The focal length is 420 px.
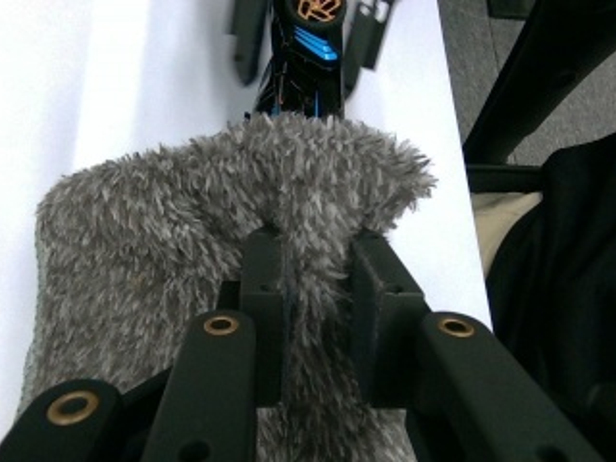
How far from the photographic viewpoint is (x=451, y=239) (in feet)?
0.662

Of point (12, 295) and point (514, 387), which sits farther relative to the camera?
point (12, 295)

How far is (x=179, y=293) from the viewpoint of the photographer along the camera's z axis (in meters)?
0.101

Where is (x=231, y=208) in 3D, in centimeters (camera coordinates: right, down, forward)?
(-1.8, -0.5, 9.9)

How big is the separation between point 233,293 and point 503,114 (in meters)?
0.423

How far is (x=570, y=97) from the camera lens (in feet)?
3.536

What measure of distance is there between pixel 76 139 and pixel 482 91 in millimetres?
1050

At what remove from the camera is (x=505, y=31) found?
1.104 metres

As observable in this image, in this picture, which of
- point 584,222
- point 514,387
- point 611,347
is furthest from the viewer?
point 584,222

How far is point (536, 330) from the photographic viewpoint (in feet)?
0.913

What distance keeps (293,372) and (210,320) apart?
1.21 inches

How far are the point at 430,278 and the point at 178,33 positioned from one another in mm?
173

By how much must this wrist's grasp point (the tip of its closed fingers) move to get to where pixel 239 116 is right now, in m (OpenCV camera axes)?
(-0.034, -0.063, 0.087)

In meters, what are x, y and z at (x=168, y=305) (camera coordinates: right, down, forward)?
(-0.035, 0.019, 0.102)

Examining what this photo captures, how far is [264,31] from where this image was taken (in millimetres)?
168

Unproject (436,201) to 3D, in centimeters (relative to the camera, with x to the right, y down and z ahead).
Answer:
(6.1, -1.4, 20.6)

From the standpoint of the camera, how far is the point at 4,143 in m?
0.180

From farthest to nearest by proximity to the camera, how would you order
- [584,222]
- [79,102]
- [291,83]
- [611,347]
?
[584,222] > [611,347] > [79,102] > [291,83]

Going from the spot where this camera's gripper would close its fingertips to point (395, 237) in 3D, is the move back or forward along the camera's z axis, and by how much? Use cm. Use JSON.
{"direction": "forward", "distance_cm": 8.4}

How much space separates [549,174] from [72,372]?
1.233 feet

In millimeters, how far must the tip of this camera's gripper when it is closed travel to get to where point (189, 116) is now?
119

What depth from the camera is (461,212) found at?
0.677ft

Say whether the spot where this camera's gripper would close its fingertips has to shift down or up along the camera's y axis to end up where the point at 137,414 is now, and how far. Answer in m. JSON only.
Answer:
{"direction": "down", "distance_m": 0.020}

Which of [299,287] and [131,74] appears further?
[131,74]

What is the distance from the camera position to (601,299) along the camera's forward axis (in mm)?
266

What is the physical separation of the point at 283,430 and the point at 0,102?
0.197 metres
